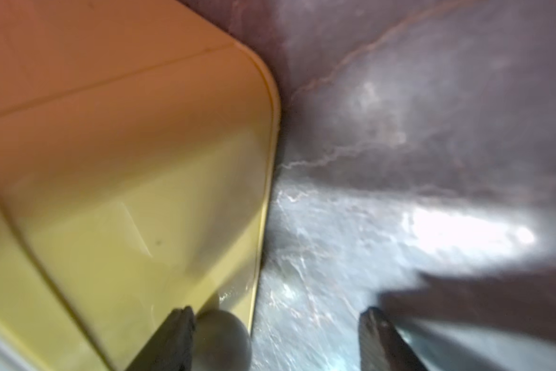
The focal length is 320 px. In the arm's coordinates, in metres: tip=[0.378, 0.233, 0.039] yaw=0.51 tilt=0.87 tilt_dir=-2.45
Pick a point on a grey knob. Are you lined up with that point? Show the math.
Grey knob: pixel (220, 358)
Going straight down, the gripper lands at: (327, 279)
Error right in the picture ~ -0.013 m
Error up in the picture ~ -0.024 m
Picture right, in the arm's axes = (cos(yaw), sin(yaw)) = (cos(0.51), sin(0.51)) = (0.873, 0.488)
Picture up, in the arm's axes = (-sin(yaw), cos(yaw)) = (-0.488, 0.873)
Move = error right * picture right + error up * picture up = -0.013 * (0.873, 0.488) + (-0.024) * (-0.488, 0.873) = (0.000, -0.027) m
New position = tip + move = (0.378, 0.233) + (0.000, -0.027) = (0.378, 0.206) m
Distance to move = sqrt(0.000**2 + (-0.027)**2) = 0.027 m
Lined up (within 0.02 m)? 0.027 >= 0.02, so no
